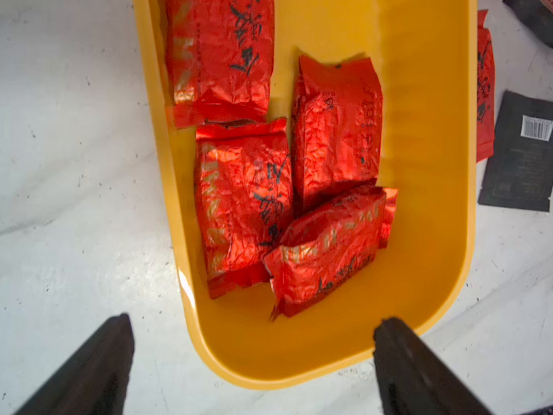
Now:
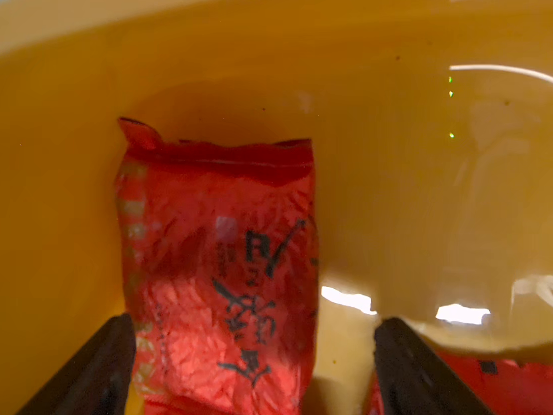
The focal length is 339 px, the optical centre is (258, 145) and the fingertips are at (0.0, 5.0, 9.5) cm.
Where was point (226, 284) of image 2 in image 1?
[237, 8]
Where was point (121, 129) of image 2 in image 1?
out of view
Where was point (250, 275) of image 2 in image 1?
[248, 1]
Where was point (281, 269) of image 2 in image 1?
out of view
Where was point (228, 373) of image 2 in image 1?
[234, 67]
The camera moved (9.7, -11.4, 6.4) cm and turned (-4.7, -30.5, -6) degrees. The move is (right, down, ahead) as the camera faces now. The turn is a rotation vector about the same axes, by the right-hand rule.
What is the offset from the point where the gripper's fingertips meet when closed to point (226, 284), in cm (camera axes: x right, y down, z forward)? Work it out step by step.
Match in image 1: (237, 8)
Lens distortion: small, but non-square pixels can throw off triangulation
Depth ≈ 9.0 cm
Right of the camera ≈ -0.8 cm
Down from the camera ≈ 3.5 cm
Offset = (right, down, depth) - fingertips = (-0.8, 3.5, 9.0) - (0.0, 5.0, 9.5) = (-0.8, -1.5, -0.5) cm
Between the fingers? maybe
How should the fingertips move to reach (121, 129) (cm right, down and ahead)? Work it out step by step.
Match in image 1: out of view, so can't triangulate
Depth ≈ 9.4 cm
Right of the camera = (x - centre x) * depth / focal length = (121 - 258) * 9.4 / 339 = -3.8 cm
Down from the camera = (y - centre y) * depth / focal length = (129 - 145) * 9.4 / 339 = -0.4 cm
Offset = (right, down, depth) - fingertips = (-3.8, -0.4, 9.4) - (0.0, 5.0, 9.5) = (-3.8, -5.4, -0.1) cm
Between the fingers? no
